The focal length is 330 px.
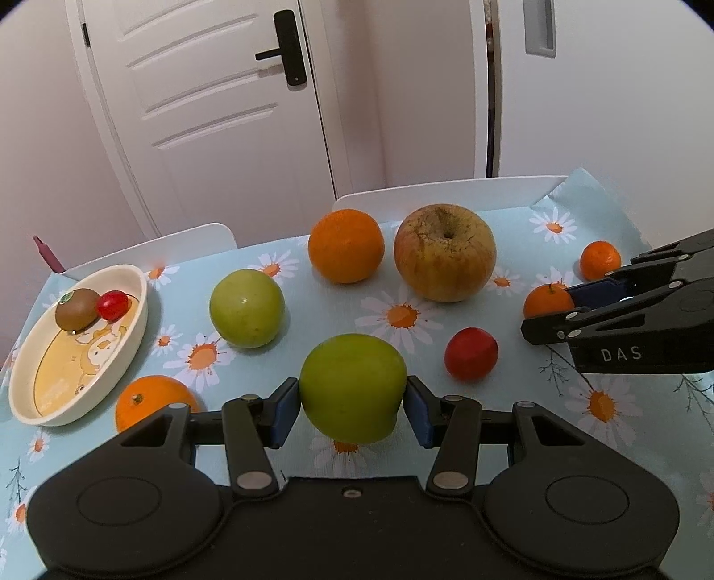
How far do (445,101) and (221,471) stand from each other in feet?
1.640

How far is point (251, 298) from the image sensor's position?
8.30 inches

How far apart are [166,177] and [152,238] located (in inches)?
11.32

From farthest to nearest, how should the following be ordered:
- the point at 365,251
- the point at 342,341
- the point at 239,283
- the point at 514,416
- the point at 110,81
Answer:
the point at 110,81 → the point at 365,251 → the point at 239,283 → the point at 342,341 → the point at 514,416

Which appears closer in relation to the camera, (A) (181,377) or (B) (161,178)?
(A) (181,377)

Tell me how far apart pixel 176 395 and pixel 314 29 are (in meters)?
1.100

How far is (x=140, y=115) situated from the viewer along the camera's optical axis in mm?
864

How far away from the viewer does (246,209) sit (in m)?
1.204

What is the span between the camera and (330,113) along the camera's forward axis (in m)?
0.985

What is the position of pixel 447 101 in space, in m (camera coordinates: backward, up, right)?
(-0.388, 0.291, 0.132)

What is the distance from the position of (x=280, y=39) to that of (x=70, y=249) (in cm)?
93.0

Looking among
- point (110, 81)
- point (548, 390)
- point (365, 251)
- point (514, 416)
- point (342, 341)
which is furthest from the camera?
point (110, 81)

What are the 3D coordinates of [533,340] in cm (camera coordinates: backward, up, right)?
(-18.6, -2.0, 11.2)

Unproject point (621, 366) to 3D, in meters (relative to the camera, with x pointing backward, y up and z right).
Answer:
(-0.101, -0.023, 0.109)

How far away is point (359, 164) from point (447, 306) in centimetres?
103.4

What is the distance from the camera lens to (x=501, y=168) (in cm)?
36.8

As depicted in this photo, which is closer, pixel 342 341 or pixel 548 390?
pixel 342 341

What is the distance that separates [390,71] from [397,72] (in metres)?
0.066

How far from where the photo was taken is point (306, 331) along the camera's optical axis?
241 mm

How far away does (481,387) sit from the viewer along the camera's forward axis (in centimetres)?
18.9

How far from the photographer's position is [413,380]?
0.138m

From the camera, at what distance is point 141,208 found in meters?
1.105
